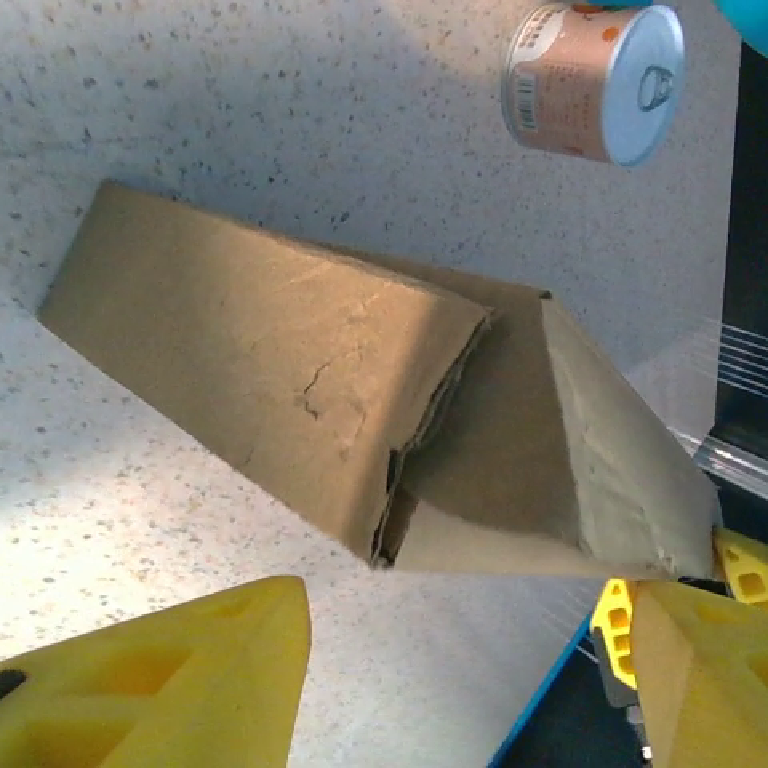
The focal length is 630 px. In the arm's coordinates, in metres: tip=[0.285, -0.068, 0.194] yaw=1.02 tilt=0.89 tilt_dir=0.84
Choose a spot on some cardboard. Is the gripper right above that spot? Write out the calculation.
Cardboard: at (431, 412)
Going straight down, the gripper lands at: (16, 275)
Gap right in the picture ≈ 0.022 m
Gap up in the picture ≈ 0.011 m, ignoring height (the point only appears below the landing spot because of the viewpoint)
Picture right, in the arm's axes = (cos(yaw), sin(yaw)) = (cos(1.02), sin(1.02)) = (0.523, 0.852)
Picture up, in the arm's axes = (-sin(yaw), cos(yaw)) = (-0.852, 0.523)
Move = gap right × picture right + gap up × picture up = 0.022 × (0.523, 0.852) + 0.011 × (-0.852, 0.523) = (0.002, 0.024) m
Target = tip + move = (0.285, -0.068) + (0.002, 0.024) = (0.287, -0.044) m
Distance to move = √(0.002² + 0.024²) = 0.024 m
Lined up (within 0.02 m)? 0.024 ≥ 0.02, so no
